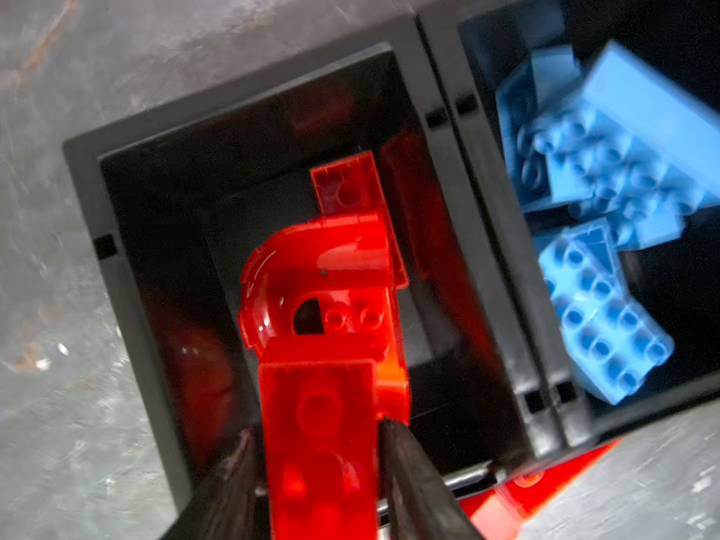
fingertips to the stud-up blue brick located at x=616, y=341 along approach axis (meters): 0.041
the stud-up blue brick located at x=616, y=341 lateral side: right
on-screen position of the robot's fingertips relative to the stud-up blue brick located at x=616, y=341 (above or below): below
